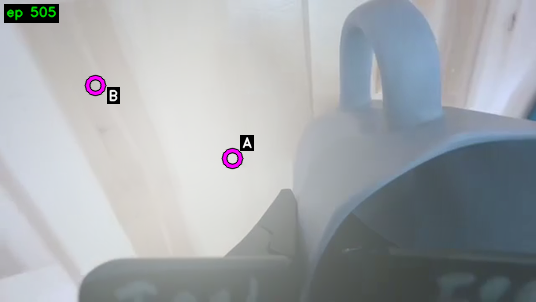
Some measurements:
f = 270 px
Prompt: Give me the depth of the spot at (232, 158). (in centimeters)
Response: 16.9 cm

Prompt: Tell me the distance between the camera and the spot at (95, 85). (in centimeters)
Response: 13.2 cm

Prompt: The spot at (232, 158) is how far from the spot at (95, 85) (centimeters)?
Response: 8.1 cm

